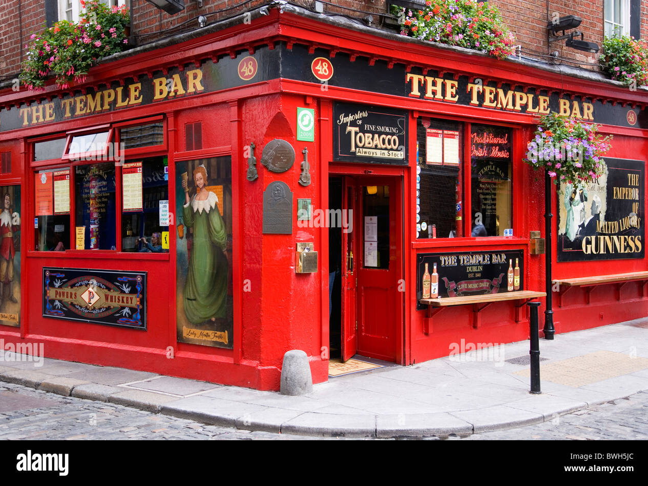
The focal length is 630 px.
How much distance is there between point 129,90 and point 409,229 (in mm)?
4808

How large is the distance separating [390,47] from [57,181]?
627 cm

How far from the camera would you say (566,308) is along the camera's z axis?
463 inches

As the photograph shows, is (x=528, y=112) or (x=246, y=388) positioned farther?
(x=528, y=112)

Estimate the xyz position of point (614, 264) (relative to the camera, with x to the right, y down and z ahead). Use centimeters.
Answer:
(581, 43, 1264)

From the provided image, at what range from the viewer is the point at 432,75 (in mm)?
9685

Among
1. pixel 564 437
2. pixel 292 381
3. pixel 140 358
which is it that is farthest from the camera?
pixel 140 358

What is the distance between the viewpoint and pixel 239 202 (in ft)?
27.5

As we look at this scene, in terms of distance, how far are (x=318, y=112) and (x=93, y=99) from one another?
4245 millimetres

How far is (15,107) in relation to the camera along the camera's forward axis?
38.5 ft

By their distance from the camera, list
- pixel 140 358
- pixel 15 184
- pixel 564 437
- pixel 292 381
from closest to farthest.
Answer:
pixel 564 437 < pixel 292 381 < pixel 140 358 < pixel 15 184

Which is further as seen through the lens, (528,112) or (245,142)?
(528,112)

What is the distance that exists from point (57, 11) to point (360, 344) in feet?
26.5

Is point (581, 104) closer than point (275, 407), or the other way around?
point (275, 407)

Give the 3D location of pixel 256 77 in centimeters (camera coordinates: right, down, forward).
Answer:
(-86, -213, 815)

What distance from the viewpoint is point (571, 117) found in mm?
11438

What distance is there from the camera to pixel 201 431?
6627mm

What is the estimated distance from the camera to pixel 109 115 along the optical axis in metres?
10.1

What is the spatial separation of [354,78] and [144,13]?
11.8ft

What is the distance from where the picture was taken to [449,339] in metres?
9.90

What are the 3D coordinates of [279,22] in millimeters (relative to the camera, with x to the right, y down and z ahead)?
(-544, -2694, 7747)

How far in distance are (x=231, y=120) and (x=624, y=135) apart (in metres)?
8.38

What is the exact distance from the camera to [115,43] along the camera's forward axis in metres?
9.92
